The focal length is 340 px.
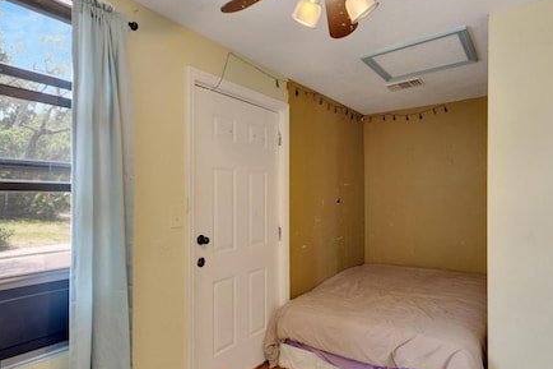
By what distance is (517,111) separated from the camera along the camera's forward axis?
194cm

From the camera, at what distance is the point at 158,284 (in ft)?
6.41

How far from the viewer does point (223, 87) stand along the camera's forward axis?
2442 mm

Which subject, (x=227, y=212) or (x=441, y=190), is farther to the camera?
(x=441, y=190)

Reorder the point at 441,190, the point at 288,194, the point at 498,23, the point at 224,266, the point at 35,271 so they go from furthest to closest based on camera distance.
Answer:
the point at 441,190, the point at 288,194, the point at 224,266, the point at 498,23, the point at 35,271

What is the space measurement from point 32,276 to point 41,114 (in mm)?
713

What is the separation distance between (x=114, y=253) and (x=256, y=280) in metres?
1.33

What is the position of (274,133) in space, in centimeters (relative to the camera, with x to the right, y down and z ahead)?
(-1, -42, 294)

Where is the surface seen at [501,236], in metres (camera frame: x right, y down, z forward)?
(1.30, 0.30, 1.95)

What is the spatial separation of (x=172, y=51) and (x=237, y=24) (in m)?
0.43

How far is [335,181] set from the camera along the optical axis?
3.80 meters

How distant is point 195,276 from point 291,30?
5.52 ft

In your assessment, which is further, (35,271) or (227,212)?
(227,212)

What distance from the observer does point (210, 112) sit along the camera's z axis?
2381 mm

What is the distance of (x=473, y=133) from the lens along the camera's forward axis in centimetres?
376

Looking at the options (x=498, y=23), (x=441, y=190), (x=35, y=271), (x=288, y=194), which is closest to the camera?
(x=35, y=271)

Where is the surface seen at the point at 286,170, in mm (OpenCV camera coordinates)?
(86, -115, 2997)

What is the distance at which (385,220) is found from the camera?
14.1 ft

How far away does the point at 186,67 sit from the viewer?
2.18 metres

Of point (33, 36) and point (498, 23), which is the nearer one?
point (33, 36)

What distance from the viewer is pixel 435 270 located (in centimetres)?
380

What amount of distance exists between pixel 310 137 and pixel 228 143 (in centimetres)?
111

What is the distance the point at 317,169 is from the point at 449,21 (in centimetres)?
174
